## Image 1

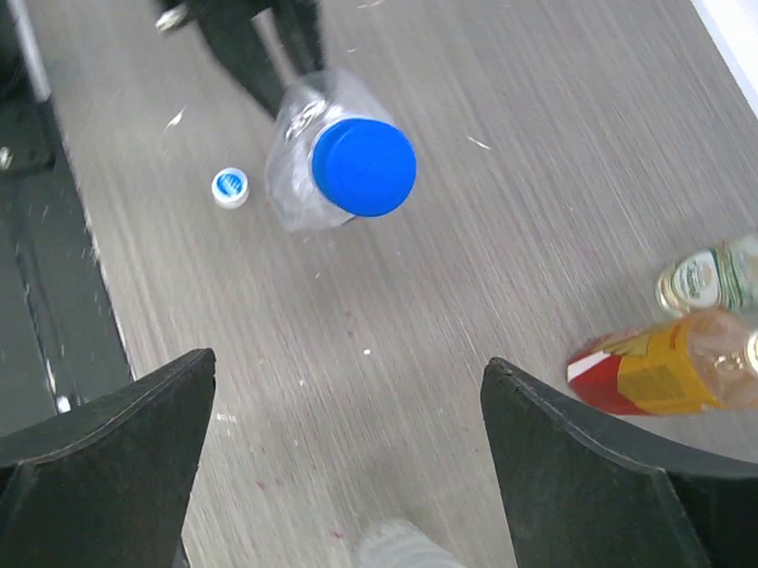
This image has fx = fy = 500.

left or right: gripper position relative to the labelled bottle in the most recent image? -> Left
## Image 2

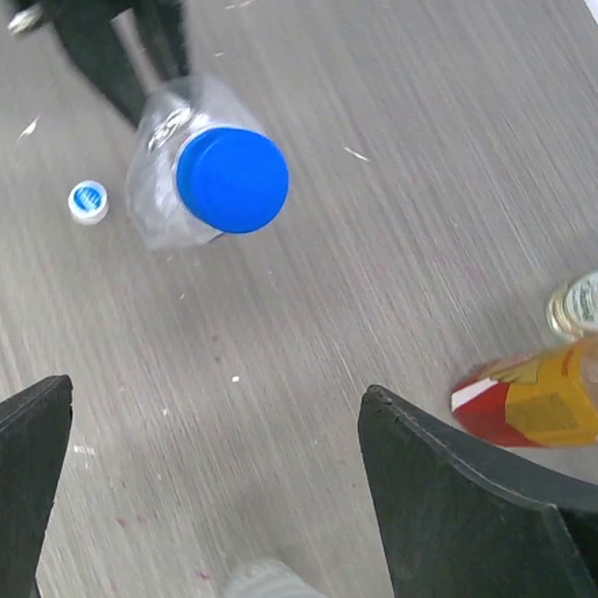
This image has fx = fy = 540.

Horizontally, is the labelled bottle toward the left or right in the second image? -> Right
